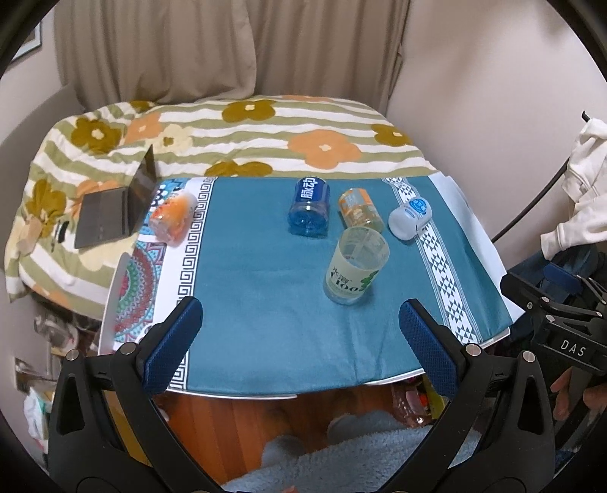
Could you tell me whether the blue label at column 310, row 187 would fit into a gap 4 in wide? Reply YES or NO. YES
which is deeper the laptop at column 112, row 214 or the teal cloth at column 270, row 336 Probably the laptop.
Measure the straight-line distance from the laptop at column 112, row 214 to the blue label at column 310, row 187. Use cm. It comes to 68.2 cm.
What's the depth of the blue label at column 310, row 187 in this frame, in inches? The camera is 14.9 in from the blue label at column 310, row 187.
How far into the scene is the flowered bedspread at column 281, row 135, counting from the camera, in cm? I'd estimate 90.4 cm.
